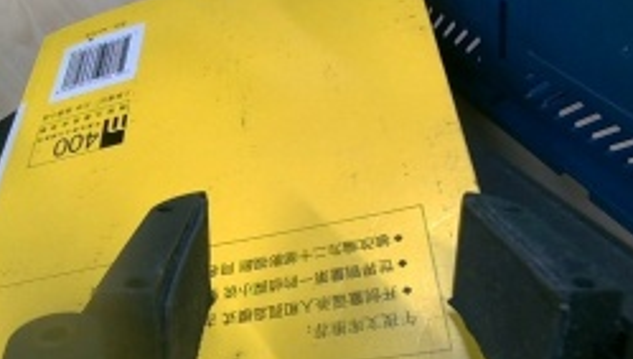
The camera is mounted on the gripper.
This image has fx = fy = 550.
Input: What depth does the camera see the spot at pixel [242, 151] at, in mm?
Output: It's about 160 mm away.
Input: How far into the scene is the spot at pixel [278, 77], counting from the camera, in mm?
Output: Roughly 173 mm from the viewpoint.
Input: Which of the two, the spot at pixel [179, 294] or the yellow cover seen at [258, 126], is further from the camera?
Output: The more distant is the yellow cover seen at [258, 126].
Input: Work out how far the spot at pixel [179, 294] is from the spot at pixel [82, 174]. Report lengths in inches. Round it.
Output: It's about 4 in.
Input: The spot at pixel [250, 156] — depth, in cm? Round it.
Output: Looks like 16 cm.
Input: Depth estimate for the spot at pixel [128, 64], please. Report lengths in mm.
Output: Roughly 199 mm.
